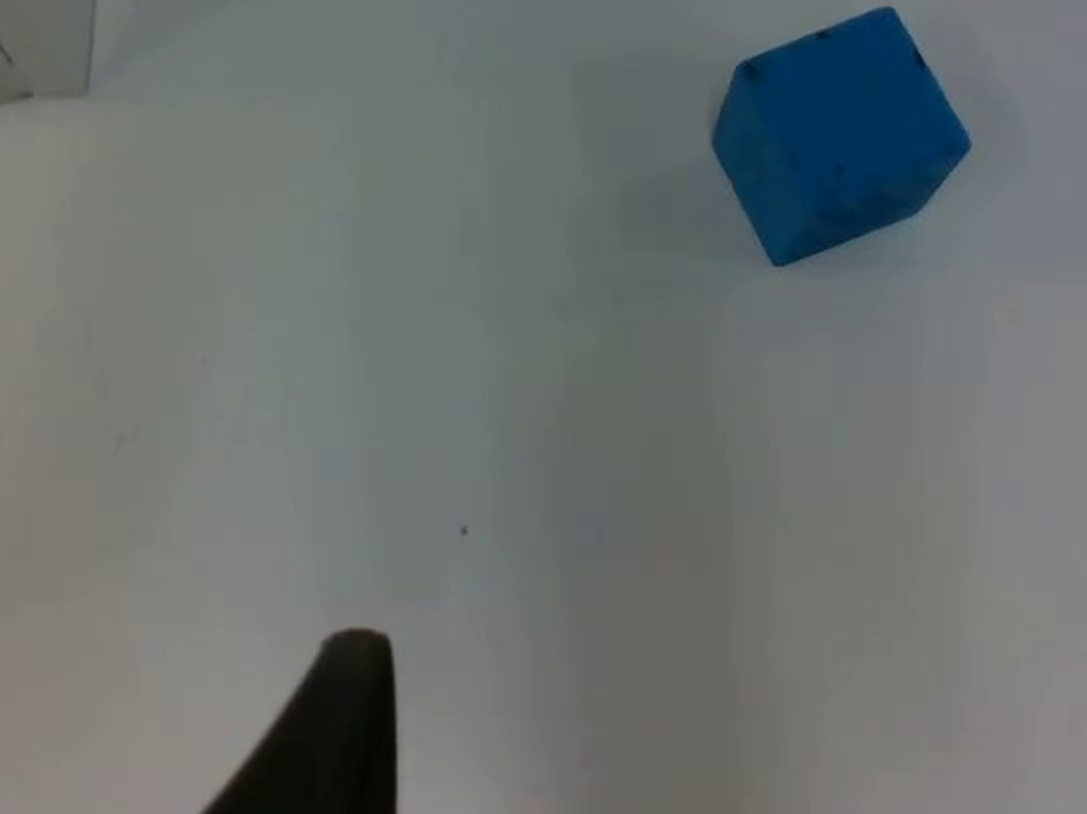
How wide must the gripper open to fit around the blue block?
Just about 6.7 centimeters.

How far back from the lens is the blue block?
It's roughly 34.5 centimeters from the lens.

